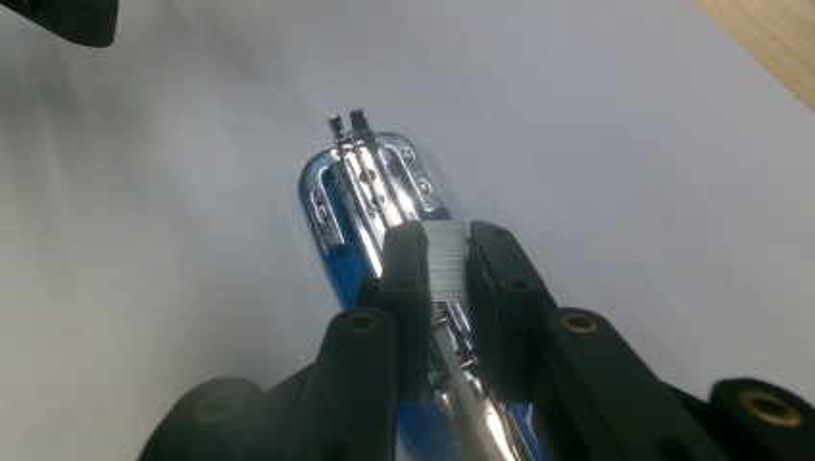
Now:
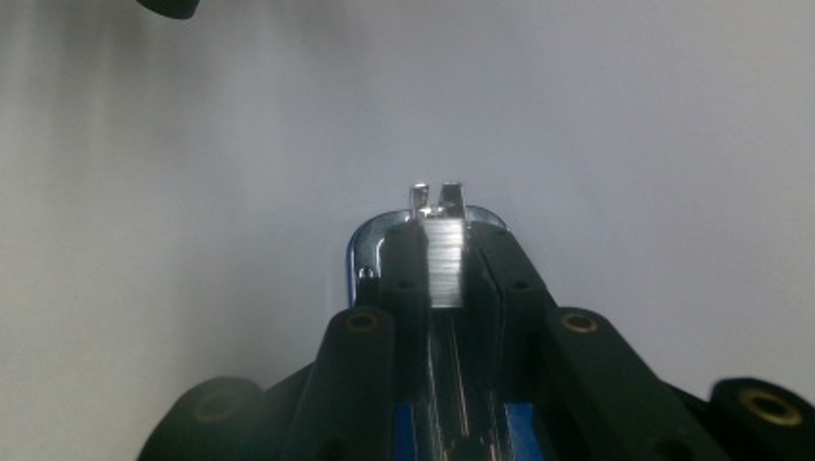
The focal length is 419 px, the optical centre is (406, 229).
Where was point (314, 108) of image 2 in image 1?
[243, 100]
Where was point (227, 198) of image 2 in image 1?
[194, 181]
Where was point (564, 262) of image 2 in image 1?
[458, 158]
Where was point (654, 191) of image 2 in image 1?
[510, 95]
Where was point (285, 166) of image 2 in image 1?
[233, 147]
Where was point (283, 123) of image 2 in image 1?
[222, 117]
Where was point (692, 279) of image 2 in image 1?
[549, 146]
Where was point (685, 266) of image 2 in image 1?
[542, 138]
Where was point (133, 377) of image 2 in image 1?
[160, 323]
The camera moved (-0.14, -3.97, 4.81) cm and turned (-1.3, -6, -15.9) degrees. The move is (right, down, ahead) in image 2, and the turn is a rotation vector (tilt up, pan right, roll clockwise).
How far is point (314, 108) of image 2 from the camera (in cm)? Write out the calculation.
Match in image 1: (243, 100)
Lens distortion: small
Corrected for the turn = (243, 100) rotated by (1.3, 6, 15.9) degrees = (331, 61)
Parallax in y = 61 - 108 = -47 px
Pixels from centre = 61 - 229 = -168 px
Depth = (focal length * move down - pixels from centre * move ahead) / parallax = (419 * (-3.97) - (-168) * 4.81) / (-47) = (-1663.43 - (-808.08)) / (-47) = -855.35 / (-47) = 18.2 cm
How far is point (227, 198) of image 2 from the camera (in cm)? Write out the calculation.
Match in image 1: (194, 181)
Lens distortion: small
Corrected for the turn = (194, 181) rotated by (1.3, 6, 15.9) degrees = (267, 126)
Parallax in y = 126 - 198 = -72 px
Pixels from centre = 126 - 229 = -103 px
Depth = (focal length * move down - pixels from centre * move ahead) / parallax = (419 * (-3.97) - (-103) * 4.81) / (-72) = (-1663.43 - (-495.43)) / (-72) = -1168 / (-72) = 16.2 cm
